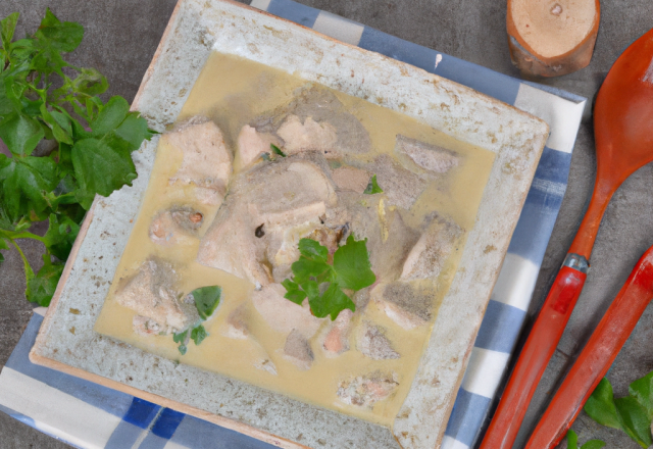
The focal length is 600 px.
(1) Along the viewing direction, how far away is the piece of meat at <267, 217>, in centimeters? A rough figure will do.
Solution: 32 cm
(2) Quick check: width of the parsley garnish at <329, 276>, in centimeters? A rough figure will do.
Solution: 4 cm
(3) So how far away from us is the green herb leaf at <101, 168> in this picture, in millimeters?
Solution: 280 mm
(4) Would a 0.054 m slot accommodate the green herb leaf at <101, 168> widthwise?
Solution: yep
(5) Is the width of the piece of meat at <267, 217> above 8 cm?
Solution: nope
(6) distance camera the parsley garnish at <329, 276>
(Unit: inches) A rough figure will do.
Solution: 11 in
